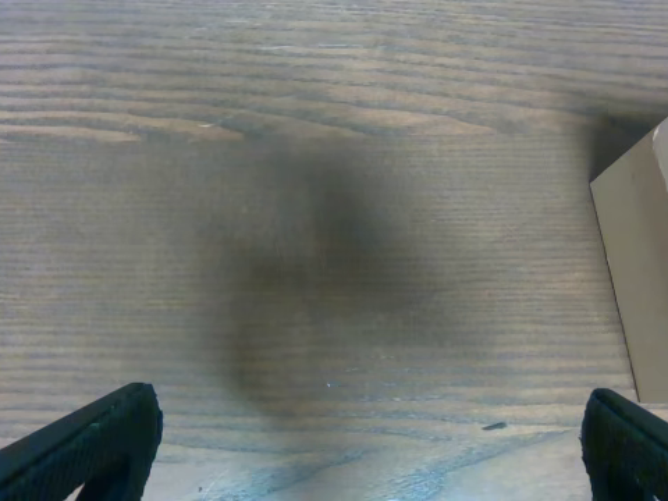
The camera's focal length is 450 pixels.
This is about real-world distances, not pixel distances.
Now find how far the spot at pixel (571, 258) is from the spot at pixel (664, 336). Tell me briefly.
Roughly 2.6 inches in a straight line.

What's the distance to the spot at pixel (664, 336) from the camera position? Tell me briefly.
The camera is 8.4 inches from the spot at pixel (664, 336).

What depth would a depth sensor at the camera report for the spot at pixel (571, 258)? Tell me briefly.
It's roughly 10.3 inches from the lens.

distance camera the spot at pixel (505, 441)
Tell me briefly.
Roughly 9.0 inches.

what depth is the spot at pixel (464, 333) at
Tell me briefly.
The spot at pixel (464, 333) sits about 9.8 inches away.

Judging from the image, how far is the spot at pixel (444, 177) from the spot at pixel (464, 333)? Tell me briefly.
3.8 inches

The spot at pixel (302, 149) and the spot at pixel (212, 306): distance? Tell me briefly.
About 4.3 inches.

